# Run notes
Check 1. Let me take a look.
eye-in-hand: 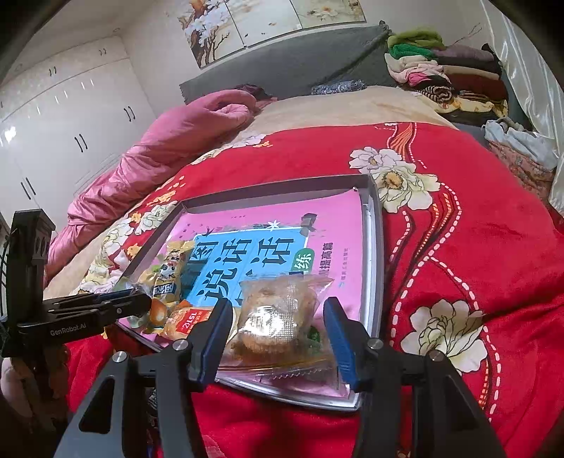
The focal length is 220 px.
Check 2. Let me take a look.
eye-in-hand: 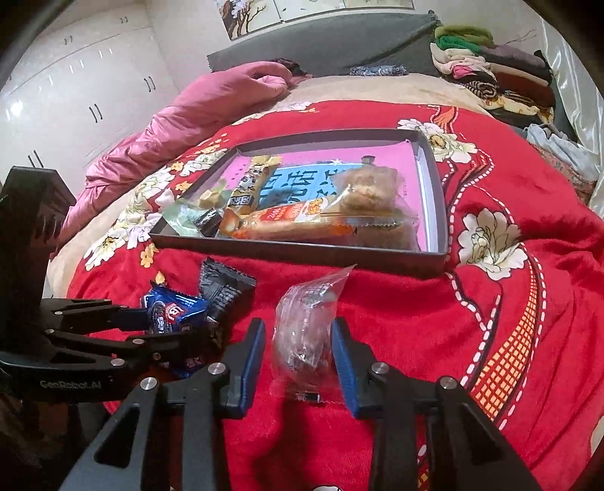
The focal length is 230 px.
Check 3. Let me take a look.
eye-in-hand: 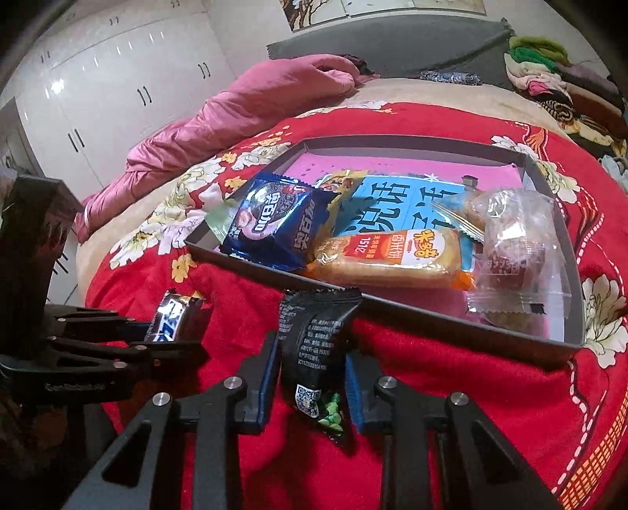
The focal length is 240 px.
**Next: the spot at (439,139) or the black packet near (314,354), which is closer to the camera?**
the black packet near (314,354)

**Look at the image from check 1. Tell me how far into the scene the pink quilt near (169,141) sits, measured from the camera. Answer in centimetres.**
around 65.0 cm

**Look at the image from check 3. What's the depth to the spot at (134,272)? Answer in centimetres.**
around 26.6 cm

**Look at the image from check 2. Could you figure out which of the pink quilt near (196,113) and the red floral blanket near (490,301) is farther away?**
the pink quilt

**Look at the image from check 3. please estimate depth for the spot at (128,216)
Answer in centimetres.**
around 53.2 cm

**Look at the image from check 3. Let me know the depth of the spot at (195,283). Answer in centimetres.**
around 19.1 cm

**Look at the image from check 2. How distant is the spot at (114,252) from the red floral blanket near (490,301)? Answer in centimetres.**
around 47.7 cm

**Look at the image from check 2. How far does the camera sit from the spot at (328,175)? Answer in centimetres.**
around 26.4 cm

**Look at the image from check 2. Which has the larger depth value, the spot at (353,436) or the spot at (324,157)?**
the spot at (324,157)

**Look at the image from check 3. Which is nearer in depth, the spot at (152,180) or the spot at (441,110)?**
the spot at (441,110)

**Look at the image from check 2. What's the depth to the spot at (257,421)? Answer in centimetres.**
around 11.7 cm

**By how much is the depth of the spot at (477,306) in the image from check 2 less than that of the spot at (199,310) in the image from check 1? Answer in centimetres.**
4.6 cm

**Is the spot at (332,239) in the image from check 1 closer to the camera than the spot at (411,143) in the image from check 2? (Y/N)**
Y

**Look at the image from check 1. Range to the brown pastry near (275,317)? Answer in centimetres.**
around 10.6 cm

